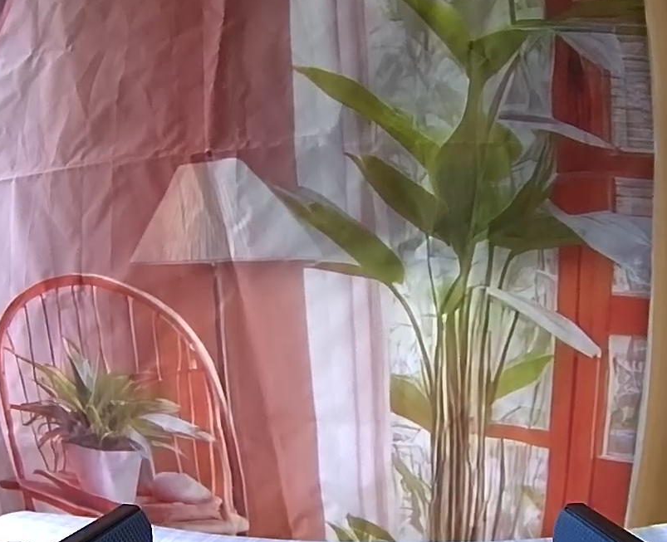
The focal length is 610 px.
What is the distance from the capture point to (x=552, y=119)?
62.0 centimetres

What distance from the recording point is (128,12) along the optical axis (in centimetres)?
72.1

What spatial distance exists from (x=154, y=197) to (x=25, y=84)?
27.9 centimetres

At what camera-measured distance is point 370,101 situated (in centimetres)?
66.6

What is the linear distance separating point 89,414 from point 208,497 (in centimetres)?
21.2

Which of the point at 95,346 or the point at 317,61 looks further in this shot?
the point at 95,346

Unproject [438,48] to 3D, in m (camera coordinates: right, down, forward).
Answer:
(0.111, -0.244, 0.639)

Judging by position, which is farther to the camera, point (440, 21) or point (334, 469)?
point (334, 469)

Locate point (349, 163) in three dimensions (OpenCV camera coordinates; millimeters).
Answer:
(17, -119, 684)

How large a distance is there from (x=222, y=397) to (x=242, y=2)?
19.31 inches

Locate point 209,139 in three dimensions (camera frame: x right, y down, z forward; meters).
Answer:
(-0.146, -0.158, 0.718)

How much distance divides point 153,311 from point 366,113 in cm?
36.3

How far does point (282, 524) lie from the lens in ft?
2.602

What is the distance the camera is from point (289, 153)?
0.698 meters

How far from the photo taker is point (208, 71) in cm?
70.6

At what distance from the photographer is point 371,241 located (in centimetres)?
69.3

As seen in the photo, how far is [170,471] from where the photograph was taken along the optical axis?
816 mm

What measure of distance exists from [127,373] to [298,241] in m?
0.306

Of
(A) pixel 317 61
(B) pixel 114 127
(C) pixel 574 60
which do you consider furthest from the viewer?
(B) pixel 114 127

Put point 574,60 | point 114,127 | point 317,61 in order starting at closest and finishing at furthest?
point 574,60 → point 317,61 → point 114,127

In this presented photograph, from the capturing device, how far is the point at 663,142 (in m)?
0.596

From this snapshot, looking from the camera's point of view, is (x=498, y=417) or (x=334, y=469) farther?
(x=334, y=469)

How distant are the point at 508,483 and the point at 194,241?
0.481m
